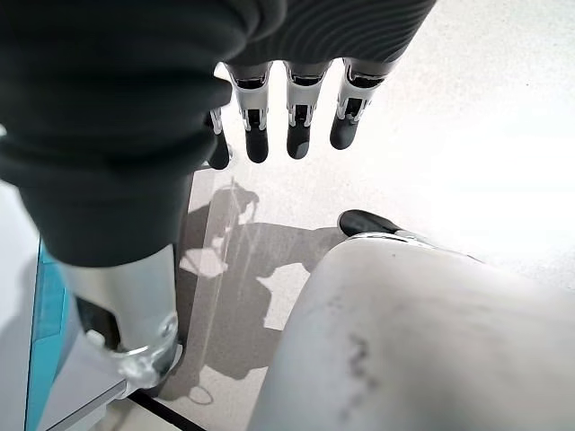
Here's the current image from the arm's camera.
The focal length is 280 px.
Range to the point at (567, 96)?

Approximately 49.9cm

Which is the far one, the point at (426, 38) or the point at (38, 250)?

The point at (426, 38)

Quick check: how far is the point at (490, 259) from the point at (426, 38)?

Approximately 47.7cm

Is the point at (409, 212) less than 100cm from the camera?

Yes

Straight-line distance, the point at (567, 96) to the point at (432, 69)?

Approximately 24.1cm

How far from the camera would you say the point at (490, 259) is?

Approximately 55.7cm

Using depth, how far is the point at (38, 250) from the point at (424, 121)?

Approximately 71.8cm

